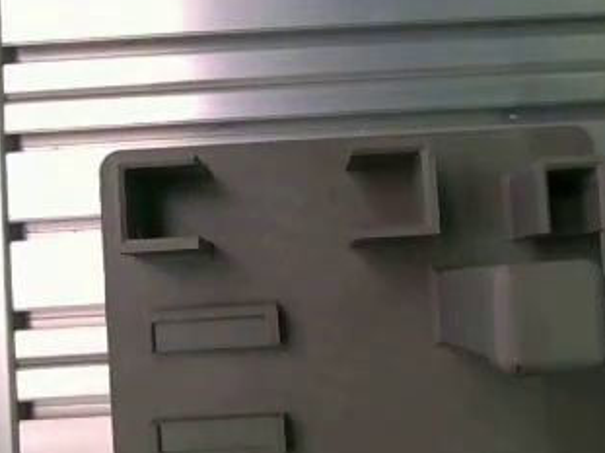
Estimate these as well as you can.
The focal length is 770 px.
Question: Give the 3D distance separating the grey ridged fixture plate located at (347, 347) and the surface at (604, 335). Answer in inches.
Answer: Close to 5.9 in.

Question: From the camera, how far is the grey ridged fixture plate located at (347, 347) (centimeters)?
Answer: It's 33.2 cm away.

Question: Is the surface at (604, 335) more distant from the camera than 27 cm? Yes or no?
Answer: no

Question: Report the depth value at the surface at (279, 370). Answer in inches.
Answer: The surface at (279, 370) sits about 13.0 in away.

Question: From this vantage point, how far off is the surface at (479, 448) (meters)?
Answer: It's roughly 0.331 m from the lens.

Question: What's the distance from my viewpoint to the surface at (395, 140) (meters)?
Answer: That's 0.301 m.

